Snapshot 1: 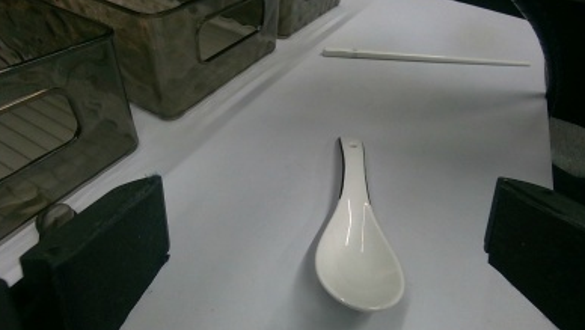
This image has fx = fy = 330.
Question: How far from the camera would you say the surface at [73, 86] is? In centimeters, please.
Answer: 16.0 cm

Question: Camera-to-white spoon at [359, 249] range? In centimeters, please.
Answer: 18.1 cm

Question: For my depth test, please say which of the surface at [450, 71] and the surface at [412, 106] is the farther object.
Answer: the surface at [450, 71]

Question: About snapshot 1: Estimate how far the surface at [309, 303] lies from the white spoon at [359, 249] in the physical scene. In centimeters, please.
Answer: 4.1 cm

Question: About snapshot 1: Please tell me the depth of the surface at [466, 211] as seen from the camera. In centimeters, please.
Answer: 21.2 cm

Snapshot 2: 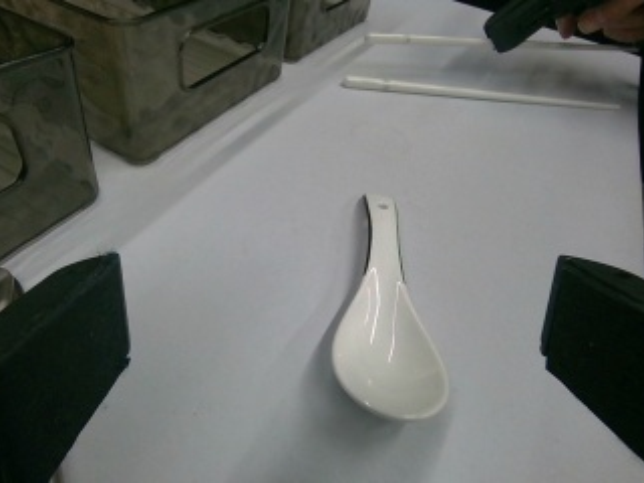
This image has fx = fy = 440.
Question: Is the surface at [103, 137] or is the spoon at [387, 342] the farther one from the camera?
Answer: the surface at [103, 137]

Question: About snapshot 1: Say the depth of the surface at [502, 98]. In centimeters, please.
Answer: 31.9 cm

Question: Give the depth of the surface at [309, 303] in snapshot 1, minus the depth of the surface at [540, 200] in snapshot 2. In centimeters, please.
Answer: -12.2 cm

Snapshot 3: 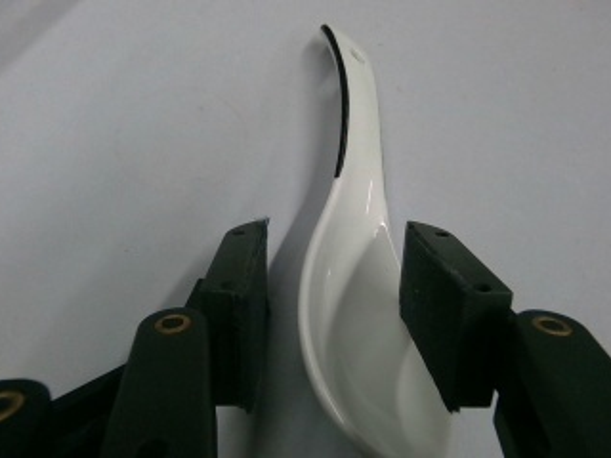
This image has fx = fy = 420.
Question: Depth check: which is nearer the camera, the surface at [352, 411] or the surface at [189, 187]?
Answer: the surface at [352, 411]

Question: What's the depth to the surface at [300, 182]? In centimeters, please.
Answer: 12.8 cm

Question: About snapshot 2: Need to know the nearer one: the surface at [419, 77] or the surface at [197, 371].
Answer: the surface at [197, 371]

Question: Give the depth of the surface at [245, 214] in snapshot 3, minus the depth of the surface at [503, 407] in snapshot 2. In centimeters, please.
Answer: -5.7 cm

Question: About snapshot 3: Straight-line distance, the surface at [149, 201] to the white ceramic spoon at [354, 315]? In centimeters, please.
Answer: 6.6 cm

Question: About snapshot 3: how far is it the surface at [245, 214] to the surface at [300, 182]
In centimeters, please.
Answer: 2.0 cm

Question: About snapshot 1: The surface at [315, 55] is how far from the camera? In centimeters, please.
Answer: 33.4 cm

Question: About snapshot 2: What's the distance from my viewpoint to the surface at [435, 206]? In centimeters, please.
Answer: 25.8 cm

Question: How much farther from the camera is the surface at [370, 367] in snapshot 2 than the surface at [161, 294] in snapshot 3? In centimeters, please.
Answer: 6.4 cm

